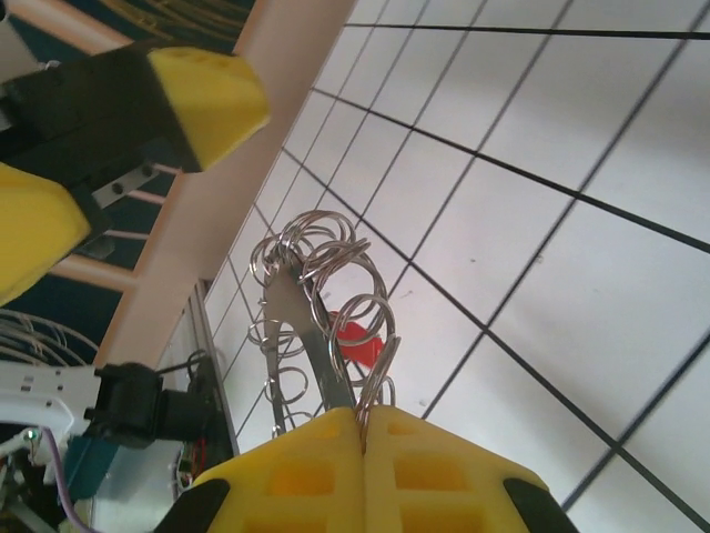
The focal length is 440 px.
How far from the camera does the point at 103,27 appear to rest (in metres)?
0.600

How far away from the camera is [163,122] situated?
206mm

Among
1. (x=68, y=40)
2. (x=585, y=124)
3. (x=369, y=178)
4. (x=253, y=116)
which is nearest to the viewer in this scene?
(x=253, y=116)

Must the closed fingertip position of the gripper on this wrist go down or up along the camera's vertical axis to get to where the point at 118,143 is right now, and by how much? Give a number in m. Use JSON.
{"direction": "up", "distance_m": 0.093}

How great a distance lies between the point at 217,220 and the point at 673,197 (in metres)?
0.696

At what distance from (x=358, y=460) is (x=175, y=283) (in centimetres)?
81.4

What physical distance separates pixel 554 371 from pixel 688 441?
0.067 meters

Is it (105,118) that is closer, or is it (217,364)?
(105,118)

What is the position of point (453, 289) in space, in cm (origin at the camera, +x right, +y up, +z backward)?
(7.2, -1.3, -31.9)

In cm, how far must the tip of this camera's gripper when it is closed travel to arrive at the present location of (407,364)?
24.5

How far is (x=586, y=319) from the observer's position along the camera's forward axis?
0.778 feet

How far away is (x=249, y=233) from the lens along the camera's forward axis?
68.7 centimetres

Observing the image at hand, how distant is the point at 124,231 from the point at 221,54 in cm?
62.5

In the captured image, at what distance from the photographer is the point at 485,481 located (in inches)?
2.43

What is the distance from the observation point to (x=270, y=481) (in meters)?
0.067

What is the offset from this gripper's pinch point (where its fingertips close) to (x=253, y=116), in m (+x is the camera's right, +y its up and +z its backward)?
(-0.046, 0.102, -0.098)

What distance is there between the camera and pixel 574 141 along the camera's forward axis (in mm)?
276

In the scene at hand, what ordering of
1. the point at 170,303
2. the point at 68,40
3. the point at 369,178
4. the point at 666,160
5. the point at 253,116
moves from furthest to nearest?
the point at 170,303 > the point at 68,40 > the point at 369,178 > the point at 666,160 > the point at 253,116

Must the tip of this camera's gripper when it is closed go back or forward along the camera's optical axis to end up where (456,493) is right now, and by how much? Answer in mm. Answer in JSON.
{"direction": "back", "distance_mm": 33}

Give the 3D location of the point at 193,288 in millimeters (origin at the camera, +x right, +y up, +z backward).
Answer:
(-305, -32, -828)

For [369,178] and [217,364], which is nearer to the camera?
[369,178]

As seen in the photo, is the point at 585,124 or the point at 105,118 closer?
the point at 105,118

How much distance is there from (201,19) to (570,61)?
0.552m

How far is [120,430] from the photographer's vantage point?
0.483 metres

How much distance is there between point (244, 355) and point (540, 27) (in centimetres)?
47.1

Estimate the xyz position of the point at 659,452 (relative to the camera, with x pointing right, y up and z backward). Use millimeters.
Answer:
(136, -81, -194)

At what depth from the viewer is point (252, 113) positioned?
7.49 inches
